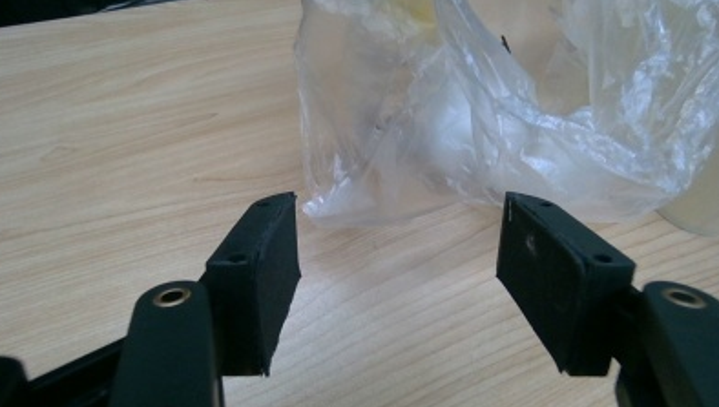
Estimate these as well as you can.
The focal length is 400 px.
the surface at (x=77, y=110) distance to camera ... 11.2 inches
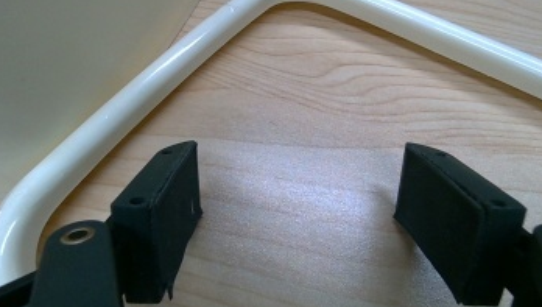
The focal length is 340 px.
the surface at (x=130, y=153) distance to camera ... 4.6 inches
